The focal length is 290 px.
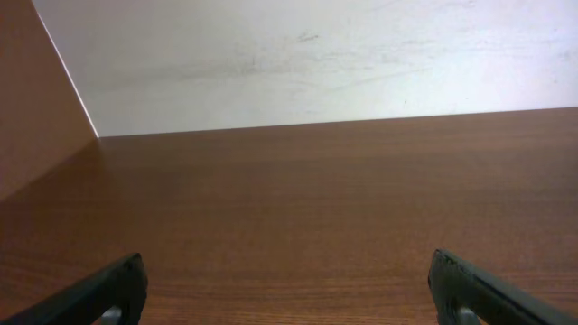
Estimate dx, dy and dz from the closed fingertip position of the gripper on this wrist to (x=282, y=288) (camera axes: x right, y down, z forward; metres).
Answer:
(-0.008, 0.092, 0.198)

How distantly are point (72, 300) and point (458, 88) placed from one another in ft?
2.15

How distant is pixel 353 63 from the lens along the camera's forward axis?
1.867 ft

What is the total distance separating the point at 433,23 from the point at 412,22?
0.04m

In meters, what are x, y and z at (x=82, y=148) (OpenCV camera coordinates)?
(-0.485, -0.034, 0.677)

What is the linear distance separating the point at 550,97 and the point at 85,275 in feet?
2.67

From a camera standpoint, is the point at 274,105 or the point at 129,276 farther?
the point at 274,105

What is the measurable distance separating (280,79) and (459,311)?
0.57 metres

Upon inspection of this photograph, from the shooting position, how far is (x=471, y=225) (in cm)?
33.4

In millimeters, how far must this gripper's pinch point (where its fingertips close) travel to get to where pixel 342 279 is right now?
221

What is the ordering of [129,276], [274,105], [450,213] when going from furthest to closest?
1. [274,105]
2. [450,213]
3. [129,276]

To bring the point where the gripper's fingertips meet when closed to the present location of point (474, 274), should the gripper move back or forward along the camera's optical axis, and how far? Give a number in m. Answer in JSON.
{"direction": "back", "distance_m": 0.019}

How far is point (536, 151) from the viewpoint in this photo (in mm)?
447

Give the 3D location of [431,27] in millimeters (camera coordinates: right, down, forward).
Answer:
(253, -245, 524)

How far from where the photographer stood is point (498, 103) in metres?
0.57

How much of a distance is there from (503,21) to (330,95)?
323 mm

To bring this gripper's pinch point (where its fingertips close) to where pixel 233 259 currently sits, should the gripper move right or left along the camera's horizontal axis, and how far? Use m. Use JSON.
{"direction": "left", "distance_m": 0.064}

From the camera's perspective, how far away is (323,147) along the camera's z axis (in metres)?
0.54

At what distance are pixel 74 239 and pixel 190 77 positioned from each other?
37.2cm

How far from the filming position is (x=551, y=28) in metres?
0.50

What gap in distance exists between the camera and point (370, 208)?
0.38 meters

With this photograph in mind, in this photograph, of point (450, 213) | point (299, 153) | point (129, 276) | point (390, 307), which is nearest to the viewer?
point (129, 276)

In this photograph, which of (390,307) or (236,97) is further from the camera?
(236,97)

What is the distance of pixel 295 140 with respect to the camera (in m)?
0.58

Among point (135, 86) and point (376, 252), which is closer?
point (376, 252)

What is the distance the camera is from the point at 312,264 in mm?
313

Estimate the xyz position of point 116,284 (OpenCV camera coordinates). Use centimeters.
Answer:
(-4.8, 3.4, 8.0)
